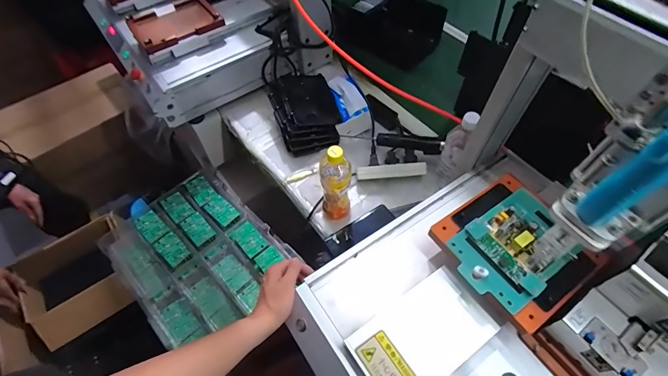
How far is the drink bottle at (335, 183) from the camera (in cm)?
72.8
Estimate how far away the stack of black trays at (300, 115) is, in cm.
92.7
